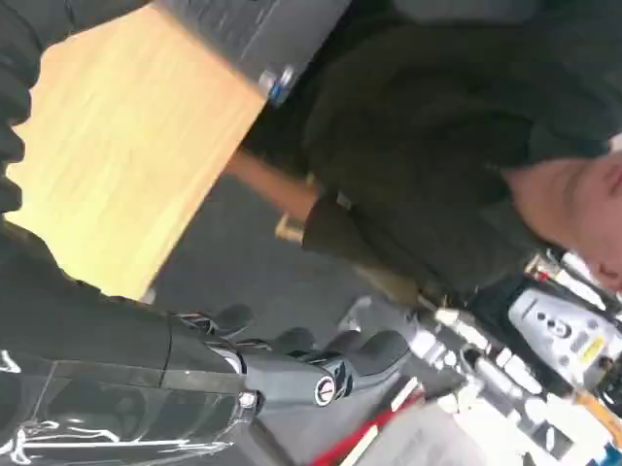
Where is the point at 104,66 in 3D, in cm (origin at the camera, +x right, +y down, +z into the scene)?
(-19.6, -15.9, 39.6)

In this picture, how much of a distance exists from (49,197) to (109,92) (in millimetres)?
126

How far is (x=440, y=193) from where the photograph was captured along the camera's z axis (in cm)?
55.3

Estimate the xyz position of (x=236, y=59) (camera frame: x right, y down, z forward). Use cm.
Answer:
(-8.7, -20.3, 49.1)

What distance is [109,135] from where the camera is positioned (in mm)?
437

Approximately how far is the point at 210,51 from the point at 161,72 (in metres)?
0.06

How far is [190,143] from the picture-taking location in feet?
1.68

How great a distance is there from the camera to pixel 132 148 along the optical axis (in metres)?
0.46

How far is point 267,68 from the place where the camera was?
530 millimetres

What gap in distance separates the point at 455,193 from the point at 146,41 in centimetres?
39.7

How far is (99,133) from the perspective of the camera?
42.9cm

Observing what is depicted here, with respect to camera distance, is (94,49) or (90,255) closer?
(94,49)

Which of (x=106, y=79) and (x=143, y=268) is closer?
(x=106, y=79)

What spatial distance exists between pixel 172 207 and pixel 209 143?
9.8cm

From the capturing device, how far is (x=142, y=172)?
1.600ft

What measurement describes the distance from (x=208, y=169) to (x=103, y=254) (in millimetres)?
169

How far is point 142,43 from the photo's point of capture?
1.337ft

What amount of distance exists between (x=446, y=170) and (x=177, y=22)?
358 millimetres

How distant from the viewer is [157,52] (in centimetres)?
42.3

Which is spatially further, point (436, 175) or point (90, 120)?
point (436, 175)

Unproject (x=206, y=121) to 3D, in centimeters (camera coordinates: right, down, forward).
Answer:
(-12.7, -13.6, 51.1)
